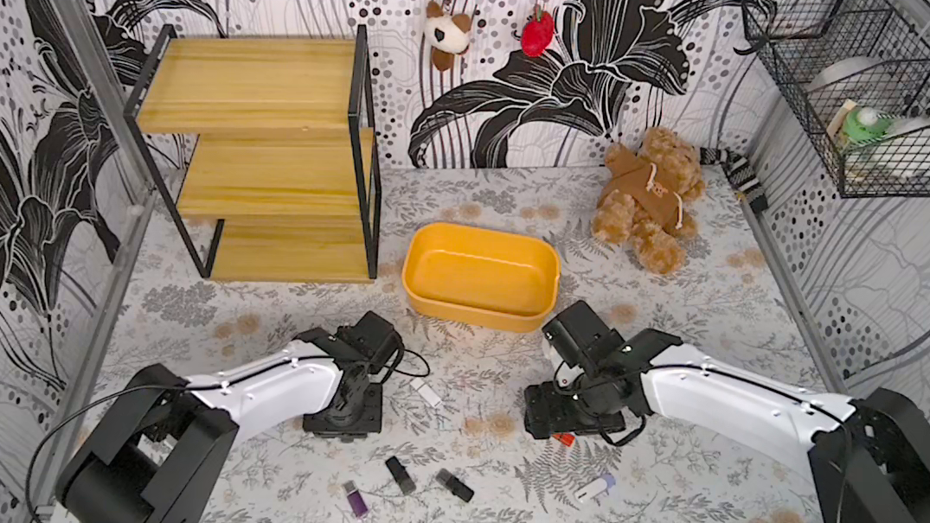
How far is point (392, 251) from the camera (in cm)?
111.5
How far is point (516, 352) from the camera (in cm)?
99.1
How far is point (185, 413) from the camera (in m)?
0.501
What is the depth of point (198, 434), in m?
0.464
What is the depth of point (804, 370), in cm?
96.3
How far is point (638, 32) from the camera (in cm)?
105.3
